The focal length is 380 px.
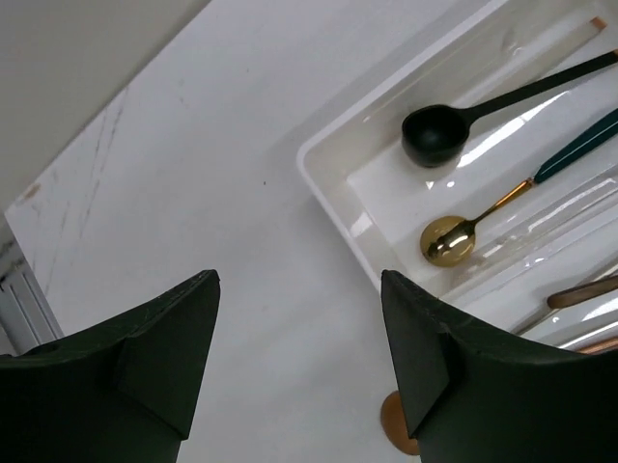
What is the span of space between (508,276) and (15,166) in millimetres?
529

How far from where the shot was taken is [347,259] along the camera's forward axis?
1.150 feet

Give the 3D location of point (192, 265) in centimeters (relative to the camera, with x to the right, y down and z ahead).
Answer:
(-12.7, 3.1, 40.1)

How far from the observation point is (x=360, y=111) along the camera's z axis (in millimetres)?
254

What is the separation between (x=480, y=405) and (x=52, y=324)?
0.562 meters

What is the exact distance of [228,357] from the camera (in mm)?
389

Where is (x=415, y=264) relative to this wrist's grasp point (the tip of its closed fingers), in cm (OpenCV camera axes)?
(9.6, 0.8, 17.8)

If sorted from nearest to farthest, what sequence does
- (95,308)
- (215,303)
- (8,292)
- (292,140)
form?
(215,303) < (292,140) < (95,308) < (8,292)

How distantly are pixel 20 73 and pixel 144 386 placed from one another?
0.390 m

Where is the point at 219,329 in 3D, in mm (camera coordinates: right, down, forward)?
(-96, 96, 392)

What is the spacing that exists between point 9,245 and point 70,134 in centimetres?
19.4

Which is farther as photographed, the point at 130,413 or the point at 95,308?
the point at 95,308

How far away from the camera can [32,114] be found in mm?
385

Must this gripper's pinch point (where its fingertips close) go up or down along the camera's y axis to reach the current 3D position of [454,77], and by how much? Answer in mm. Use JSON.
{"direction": "up", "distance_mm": 138}

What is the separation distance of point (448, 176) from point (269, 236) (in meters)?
0.174

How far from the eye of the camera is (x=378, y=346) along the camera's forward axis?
34.2 centimetres

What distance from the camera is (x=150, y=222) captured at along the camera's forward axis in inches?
16.45

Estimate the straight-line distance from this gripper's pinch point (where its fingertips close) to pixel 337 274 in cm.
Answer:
20.7

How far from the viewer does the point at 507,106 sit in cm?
28.1

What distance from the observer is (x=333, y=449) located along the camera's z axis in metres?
0.355

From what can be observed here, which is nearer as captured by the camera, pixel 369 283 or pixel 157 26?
pixel 369 283

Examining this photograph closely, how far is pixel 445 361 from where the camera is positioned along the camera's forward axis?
7.6cm

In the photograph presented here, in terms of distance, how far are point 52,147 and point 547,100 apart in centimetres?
51.4

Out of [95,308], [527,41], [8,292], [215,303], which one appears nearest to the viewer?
[215,303]

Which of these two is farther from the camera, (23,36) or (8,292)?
(8,292)

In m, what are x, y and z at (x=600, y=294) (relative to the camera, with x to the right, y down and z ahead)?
(0.216, 0.043, 0.280)

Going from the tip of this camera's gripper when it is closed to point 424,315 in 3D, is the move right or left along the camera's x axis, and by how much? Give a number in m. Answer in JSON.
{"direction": "right", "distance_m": 0.034}
